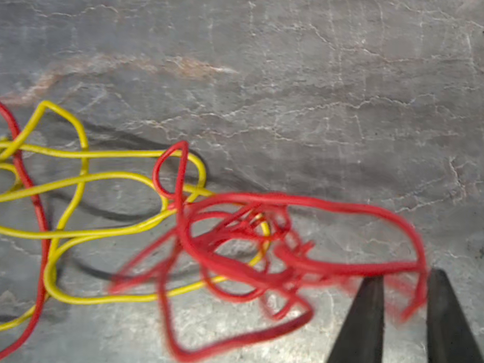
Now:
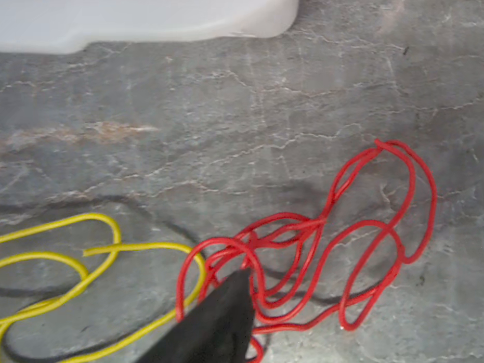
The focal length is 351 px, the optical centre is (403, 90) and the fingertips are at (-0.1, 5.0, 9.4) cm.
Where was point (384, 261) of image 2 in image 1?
[447, 231]
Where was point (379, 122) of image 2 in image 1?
[454, 97]
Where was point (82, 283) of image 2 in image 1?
[164, 210]
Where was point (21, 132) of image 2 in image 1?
[102, 55]
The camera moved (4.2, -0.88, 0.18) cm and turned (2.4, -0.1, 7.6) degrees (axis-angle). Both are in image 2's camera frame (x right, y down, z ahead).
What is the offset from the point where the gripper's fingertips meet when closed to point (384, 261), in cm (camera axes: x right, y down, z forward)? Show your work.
Same point in image 1: (447, 231)
Lens distortion: small
Corrected for the turn = (447, 231) rotated by (-2.4, 0.1, -7.6) degrees = (468, 241)
Disparity in x = 468 - 384 = 84 px
Pixels from centre = 468 - 403 = 65 px
Depth = (focal length · move right - pixels from centre · move ahead) / disparity = (351 · 4.2 - 65 · 0.18) / 84 = (1474.2 - 11.7) / 84 = 1462.5 / 84 = 17.4 cm
Right of the camera ≈ -0.9 cm
Down from the camera ≈ 8.0 cm
Offset = (right, down, depth) - fingertips = (-0.9, 8.0, 17.4) - (-0.1, 5.0, 9.4) = (-0.8, 3.0, 8.0) cm
Between the fingers? no
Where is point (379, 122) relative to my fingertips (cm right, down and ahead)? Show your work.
Same point in image 1: (454, 97)
Lens distortion: small
Corrected for the turn = (454, 97) rotated by (-2.4, 0.1, -7.6) degrees = (456, 105)
Disparity in x = 456 - 379 = 77 px
Pixels from centre = 456 - 403 = 53 px
Depth = (focal length · move right - pixels from centre · move ahead) / disparity = (351 · 4.2 - 53 · 0.18) / 77 = (1474.2 - 9.54) / 77 = 1464.66 / 77 = 19.0 cm
Right of the camera = (x - centre x) · depth / focal length = (379 - 403) · 19.0 / 351 = -1.3 cm
Down from the camera = (y - centre y) · depth / focal length = (122 - 90) · 19.0 / 351 = 1.7 cm
Offset = (right, down, depth) - fingertips = (-1.3, 1.7, 19.0) - (-0.1, 5.0, 9.4) = (-1.2, -3.3, 9.6) cm
Between the fingers? no
